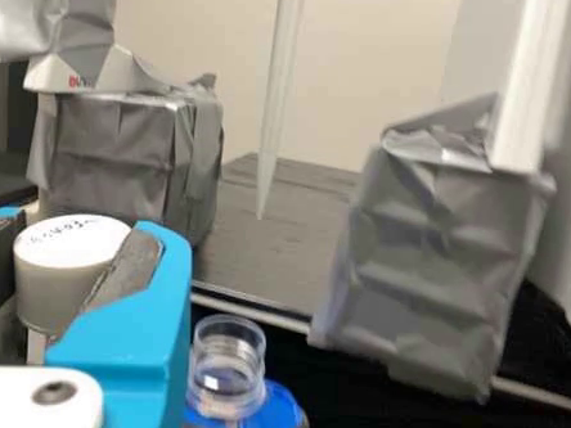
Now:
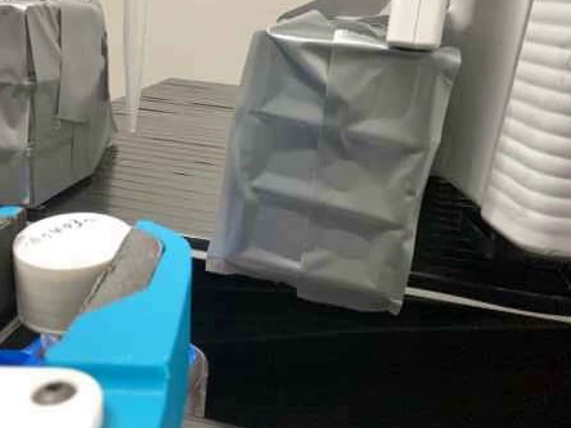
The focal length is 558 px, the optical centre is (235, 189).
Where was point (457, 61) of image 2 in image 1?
[552, 187]
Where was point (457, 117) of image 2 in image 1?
[544, 227]
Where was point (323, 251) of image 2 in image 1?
[417, 336]
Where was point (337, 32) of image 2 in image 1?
[444, 151]
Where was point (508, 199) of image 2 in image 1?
out of view
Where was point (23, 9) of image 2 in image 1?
[174, 109]
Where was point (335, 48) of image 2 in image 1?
[443, 166]
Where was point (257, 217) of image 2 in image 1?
[360, 300]
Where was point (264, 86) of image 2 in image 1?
[376, 191]
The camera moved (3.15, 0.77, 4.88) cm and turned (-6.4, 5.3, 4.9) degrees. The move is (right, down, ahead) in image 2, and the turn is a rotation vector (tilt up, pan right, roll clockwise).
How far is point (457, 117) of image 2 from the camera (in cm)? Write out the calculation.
Same point in image 1: (544, 227)
Lens distortion: small
Corrected for the turn = (544, 227) rotated by (6.4, -5.3, -4.9) degrees = (479, 141)
Disparity in y = 141 - 117 = 24 px
Pixels from centre = 141 - 189 = -48 px
Depth = (focal length · move down - pixels from centre · move ahead) / disparity = (558 · 0.77 - (-48) · 4.88) / 24 = (429.66 - (-234.24)) / 24 = 663.9 / 24 = 27.7 cm
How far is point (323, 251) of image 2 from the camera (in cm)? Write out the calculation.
Same point in image 1: (417, 336)
Lens distortion: small
Corrected for the turn = (417, 336) rotated by (6.4, -5.3, -4.9) degrees = (367, 255)
Disparity in x = 367 - 323 = 44 px
Pixels from centre = 367 - 235 = 132 px
Depth = (focal length · move right - pixels from centre · move ahead) / disparity = (558 · 3.15 - 132 · 4.88) / 44 = (1757.7 - 644.16) / 44 = 1113.54 / 44 = 25.3 cm
